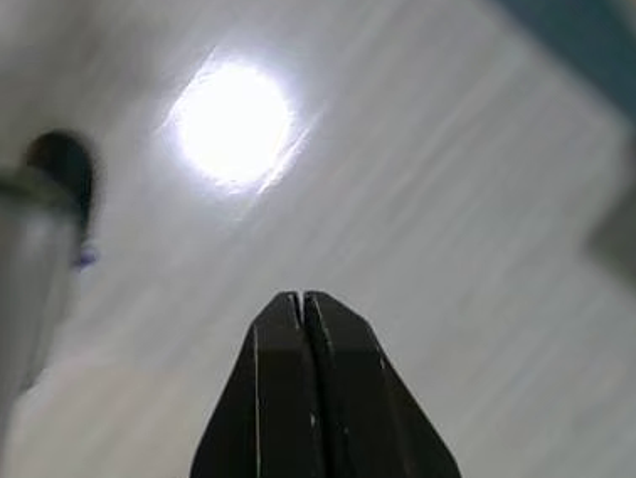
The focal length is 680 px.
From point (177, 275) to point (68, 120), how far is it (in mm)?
169

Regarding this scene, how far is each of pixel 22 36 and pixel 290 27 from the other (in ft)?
0.742

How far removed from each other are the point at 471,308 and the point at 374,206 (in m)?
0.147

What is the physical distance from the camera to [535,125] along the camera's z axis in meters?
0.656

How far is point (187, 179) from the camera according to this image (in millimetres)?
598

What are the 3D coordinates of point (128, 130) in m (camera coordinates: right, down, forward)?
(-0.165, -0.094, 0.575)

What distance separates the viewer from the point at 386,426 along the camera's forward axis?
0.254 ft

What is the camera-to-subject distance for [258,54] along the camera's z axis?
58.8 cm

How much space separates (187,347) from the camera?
2.090 ft

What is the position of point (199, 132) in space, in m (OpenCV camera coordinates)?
(-0.105, -0.094, 0.589)

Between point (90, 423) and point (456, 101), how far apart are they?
451 millimetres

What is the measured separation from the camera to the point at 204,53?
1.891 ft

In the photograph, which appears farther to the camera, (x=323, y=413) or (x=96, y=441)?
(x=96, y=441)

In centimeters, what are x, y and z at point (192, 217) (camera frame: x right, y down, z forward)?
(-11.4, -1.9, 60.7)

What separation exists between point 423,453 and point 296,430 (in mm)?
14

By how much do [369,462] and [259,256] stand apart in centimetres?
56.3

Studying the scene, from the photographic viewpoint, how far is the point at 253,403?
0.080 meters

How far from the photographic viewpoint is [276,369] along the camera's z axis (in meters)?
0.084

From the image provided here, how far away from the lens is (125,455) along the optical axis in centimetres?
63.9

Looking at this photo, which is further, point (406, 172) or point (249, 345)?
point (406, 172)

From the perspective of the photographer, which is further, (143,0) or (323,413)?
(143,0)
